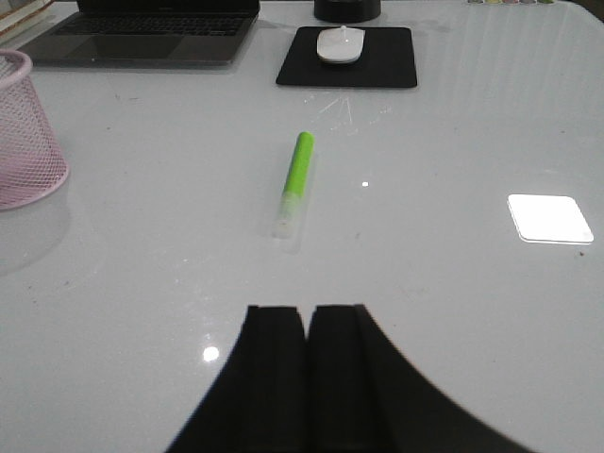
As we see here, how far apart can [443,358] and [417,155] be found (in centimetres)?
21.1

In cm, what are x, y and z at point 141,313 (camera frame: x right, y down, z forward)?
(-9.8, 6.1, 29.0)

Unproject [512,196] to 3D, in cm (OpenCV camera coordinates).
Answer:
(16.9, -1.5, 36.9)

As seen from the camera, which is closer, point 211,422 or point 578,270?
point 211,422

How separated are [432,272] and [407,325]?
0.161 ft

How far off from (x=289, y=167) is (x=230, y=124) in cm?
10.2

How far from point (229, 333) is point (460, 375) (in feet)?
0.428

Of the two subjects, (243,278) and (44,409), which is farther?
(243,278)

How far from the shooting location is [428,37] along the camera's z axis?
0.657 metres

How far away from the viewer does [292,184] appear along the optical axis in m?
0.370

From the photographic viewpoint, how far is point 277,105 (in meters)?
0.508

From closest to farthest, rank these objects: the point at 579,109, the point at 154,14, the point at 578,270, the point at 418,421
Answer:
the point at 418,421 → the point at 578,270 → the point at 579,109 → the point at 154,14

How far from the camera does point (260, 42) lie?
660 millimetres

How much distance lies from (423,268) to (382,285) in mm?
33

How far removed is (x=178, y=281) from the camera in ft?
1.014

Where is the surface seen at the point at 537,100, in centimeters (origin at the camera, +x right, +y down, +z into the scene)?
(25.2, -12.2, 49.6)

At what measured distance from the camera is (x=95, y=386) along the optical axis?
0.252 meters

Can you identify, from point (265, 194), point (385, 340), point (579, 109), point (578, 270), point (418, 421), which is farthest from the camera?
point (579, 109)

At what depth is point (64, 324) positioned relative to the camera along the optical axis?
0.937ft

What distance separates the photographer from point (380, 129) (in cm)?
45.9

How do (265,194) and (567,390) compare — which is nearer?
(567,390)

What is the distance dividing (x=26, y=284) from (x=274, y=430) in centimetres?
29.8

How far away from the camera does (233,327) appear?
0.916 feet
